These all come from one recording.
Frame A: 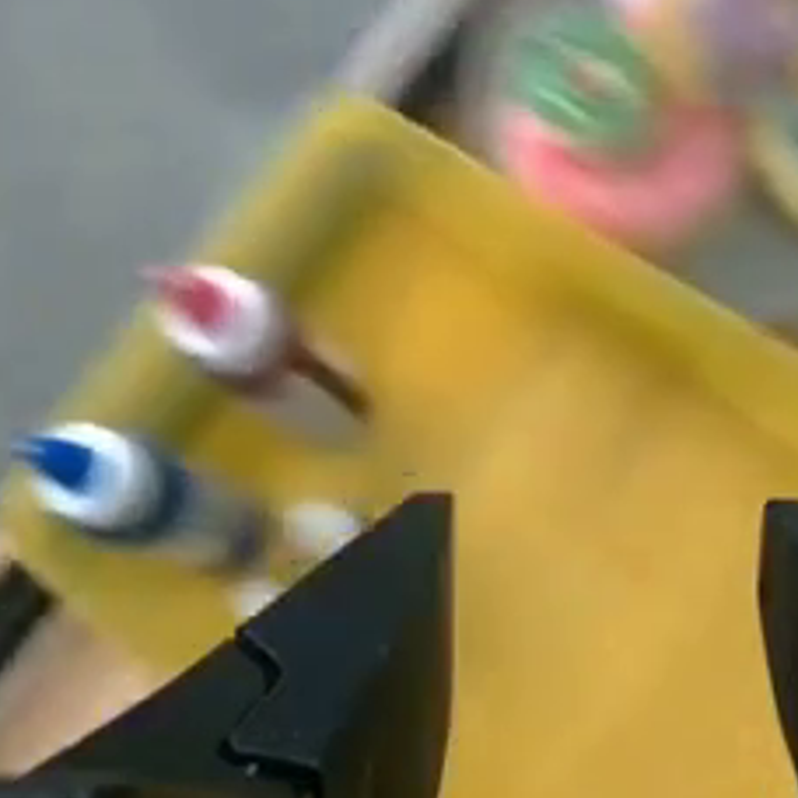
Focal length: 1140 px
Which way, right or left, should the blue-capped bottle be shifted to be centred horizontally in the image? Right
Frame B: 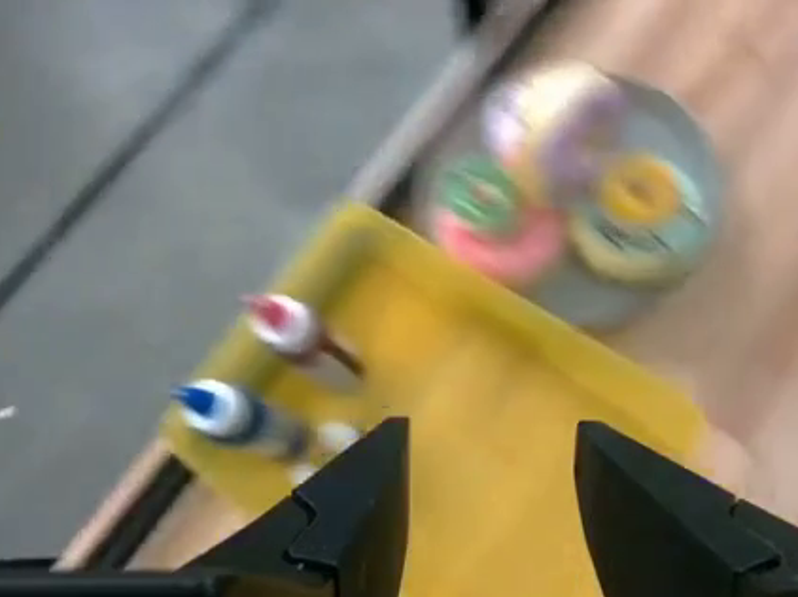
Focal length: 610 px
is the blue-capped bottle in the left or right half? Left
